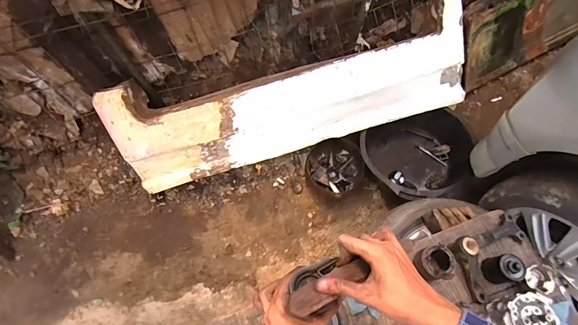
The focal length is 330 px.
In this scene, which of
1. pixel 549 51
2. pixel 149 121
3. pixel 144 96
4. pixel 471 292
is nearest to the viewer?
pixel 471 292

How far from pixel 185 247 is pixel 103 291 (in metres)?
0.328

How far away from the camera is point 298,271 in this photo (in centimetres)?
46.8

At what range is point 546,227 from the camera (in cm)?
103.4

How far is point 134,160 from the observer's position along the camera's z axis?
1.200 m

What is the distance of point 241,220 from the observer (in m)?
1.378

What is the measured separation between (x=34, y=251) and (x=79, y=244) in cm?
16.0

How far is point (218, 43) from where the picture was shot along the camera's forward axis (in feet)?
4.097

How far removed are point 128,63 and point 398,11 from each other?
45.32 inches

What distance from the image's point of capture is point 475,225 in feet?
2.887

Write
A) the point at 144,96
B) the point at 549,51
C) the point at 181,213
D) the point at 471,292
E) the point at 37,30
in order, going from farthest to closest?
the point at 549,51, the point at 181,213, the point at 144,96, the point at 37,30, the point at 471,292

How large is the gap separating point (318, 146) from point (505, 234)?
75.6cm

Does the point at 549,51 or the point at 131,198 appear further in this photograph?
the point at 549,51

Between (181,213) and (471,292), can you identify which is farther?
(181,213)

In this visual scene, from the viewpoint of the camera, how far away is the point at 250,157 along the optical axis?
1.338 metres

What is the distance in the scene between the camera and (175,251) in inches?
51.93

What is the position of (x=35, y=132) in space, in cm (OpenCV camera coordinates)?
(-100.0, -11.8, 130.9)

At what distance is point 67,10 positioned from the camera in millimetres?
857

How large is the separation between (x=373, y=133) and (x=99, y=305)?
4.318ft

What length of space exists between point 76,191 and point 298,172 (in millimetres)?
929

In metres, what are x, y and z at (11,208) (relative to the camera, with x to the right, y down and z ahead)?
(-1.119, 0.184, 1.339)

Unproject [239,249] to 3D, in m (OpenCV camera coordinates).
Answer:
(-0.196, 0.343, 1.321)

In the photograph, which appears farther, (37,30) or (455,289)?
(37,30)
